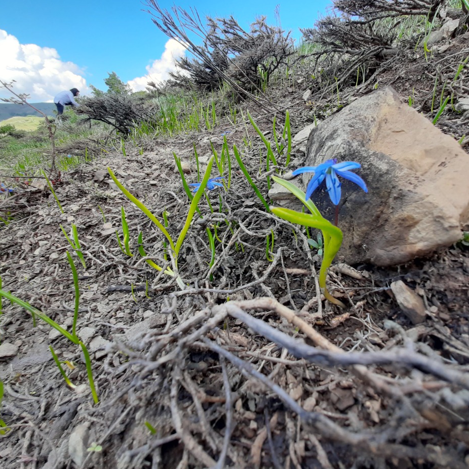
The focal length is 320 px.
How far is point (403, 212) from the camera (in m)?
0.18
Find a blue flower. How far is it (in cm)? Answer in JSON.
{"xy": [331, 177], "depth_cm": 17.8}
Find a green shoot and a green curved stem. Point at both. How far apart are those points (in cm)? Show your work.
Green shoot: pixel (52, 325), depth ≈ 18.1 cm
Green curved stem: pixel (141, 207), depth ≈ 23.3 cm
Gap across the image ≈ 7.5 cm
Depth gap = 23.3 - 18.1 = 5.2 cm
Total distance = √(gap across the image² + depth gap²) = √(7.5² + 5.2²) = 9.1 cm
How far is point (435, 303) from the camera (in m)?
0.17
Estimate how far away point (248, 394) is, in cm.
15.3
